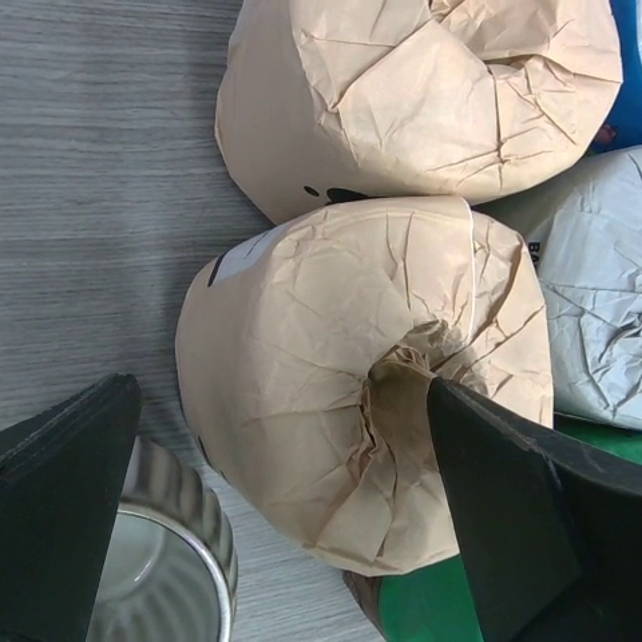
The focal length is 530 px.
- A box must be placed so both the grey roll at column 627, row 308 and the green roll at column 432, row 605 are to its left in the image. Which one should it sit just beside, the grey roll at column 627, row 308 or the green roll at column 432, row 605?
= the grey roll
- Suppose someone exchanges the positions of the grey roll at column 627, row 308 and the green roll at column 432, row 605; where would the green roll at column 432, row 605 sit relative to the grey roll at column 627, row 308 in the photo, left or right?
= right
